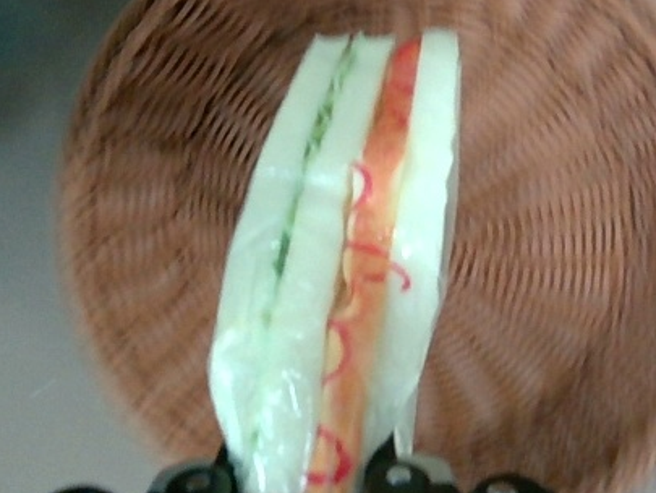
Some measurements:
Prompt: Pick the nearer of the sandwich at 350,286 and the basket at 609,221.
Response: the sandwich

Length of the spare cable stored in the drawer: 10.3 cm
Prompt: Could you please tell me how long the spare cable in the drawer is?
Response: The spare cable in the drawer is 10.3 cm long.

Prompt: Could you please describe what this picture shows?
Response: A gripper's fingertips are at the bottom edge of the view, by a plastic-wrapped item with pale, green and orange-red layers, above a round woven container.

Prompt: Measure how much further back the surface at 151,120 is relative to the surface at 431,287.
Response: 14.2 centimeters

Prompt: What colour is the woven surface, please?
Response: Brown.

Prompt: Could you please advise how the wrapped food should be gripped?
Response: Gently, to avoid squashing it.

